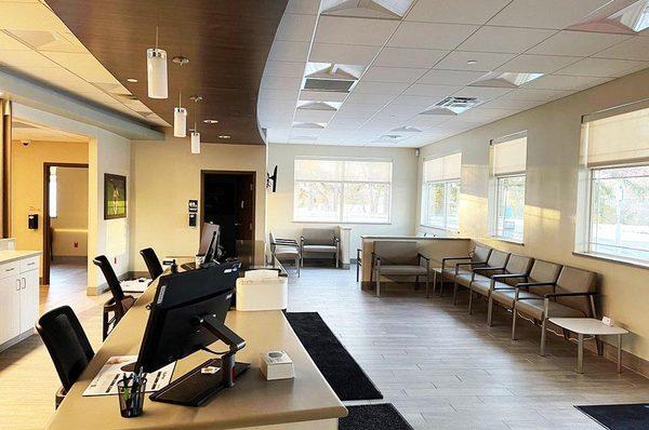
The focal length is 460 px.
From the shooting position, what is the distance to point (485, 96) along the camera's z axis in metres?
5.94

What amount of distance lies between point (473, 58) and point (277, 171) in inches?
297

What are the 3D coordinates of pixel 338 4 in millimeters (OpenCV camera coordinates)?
(99, -1537, 3357)

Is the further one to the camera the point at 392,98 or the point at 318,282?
the point at 318,282

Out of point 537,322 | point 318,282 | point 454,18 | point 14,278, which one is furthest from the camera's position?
point 318,282

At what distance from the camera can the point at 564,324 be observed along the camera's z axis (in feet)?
15.2

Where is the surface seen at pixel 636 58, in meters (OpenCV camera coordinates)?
(2.89, -1.45, 4.26)

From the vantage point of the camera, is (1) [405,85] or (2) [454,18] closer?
(2) [454,18]

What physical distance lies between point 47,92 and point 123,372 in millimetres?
4573

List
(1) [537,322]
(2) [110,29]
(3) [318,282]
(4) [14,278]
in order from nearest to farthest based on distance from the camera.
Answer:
(2) [110,29] < (4) [14,278] < (1) [537,322] < (3) [318,282]

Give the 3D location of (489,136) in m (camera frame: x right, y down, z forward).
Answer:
(2.80, -1.33, 7.81)

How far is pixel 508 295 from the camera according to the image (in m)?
5.69

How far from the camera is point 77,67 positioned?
461 cm

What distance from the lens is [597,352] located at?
504cm

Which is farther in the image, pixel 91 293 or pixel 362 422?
pixel 91 293

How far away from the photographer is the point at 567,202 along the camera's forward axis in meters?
5.68

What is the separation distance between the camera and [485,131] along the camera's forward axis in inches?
314

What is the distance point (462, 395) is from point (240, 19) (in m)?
3.31

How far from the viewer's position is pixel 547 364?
4.63 m

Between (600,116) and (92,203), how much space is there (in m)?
7.10

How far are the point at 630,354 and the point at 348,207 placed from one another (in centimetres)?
780

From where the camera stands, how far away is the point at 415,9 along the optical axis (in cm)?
330

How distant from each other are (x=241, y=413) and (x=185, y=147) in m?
7.82
